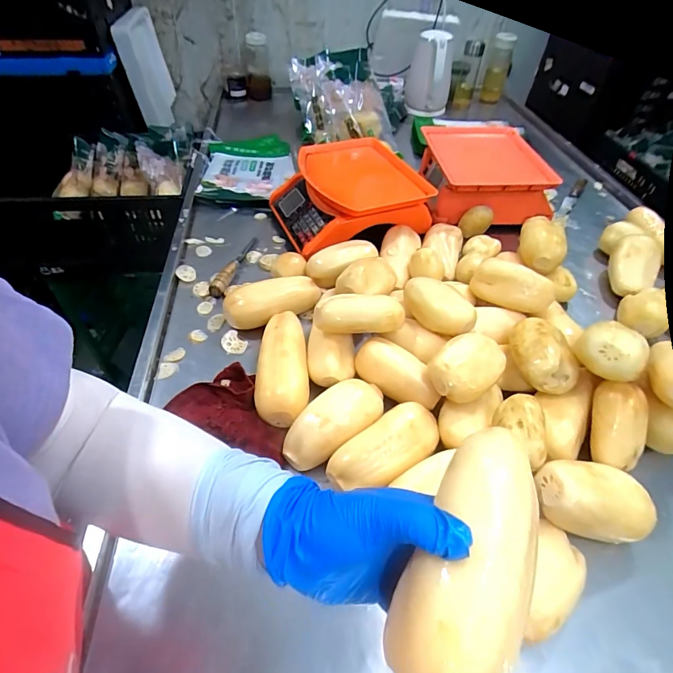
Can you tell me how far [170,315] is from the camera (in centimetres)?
70.9

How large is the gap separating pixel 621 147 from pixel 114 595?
1868mm

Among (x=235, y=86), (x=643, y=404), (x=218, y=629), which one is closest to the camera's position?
(x=218, y=629)

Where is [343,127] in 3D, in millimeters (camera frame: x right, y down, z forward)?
(19, -557, 1079)

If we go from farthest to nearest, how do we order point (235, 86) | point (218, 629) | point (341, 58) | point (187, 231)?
point (235, 86)
point (341, 58)
point (187, 231)
point (218, 629)

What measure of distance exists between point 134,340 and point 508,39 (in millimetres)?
1786

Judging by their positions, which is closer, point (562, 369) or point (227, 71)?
point (562, 369)

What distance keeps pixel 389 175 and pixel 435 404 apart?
2.338 feet

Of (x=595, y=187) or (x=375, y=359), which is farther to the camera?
(x=595, y=187)

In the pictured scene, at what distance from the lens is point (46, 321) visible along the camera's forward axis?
0.262 meters

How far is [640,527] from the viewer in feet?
1.468

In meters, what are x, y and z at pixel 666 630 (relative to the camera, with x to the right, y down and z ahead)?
(0.343, 0.306, 0.421)

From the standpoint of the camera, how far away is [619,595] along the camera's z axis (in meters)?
0.440

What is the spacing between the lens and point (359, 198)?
1.181 m

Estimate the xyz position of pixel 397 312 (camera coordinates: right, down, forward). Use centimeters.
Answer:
(8.8, -3.5, 58.5)

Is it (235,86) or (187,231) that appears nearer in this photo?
(187,231)

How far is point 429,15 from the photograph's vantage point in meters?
1.446

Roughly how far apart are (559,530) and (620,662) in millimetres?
126

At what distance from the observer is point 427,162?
3.359 ft

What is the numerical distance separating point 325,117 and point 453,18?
33.54 inches

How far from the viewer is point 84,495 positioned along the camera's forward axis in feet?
0.952

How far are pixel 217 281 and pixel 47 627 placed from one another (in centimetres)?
60.3

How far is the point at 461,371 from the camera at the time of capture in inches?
20.43
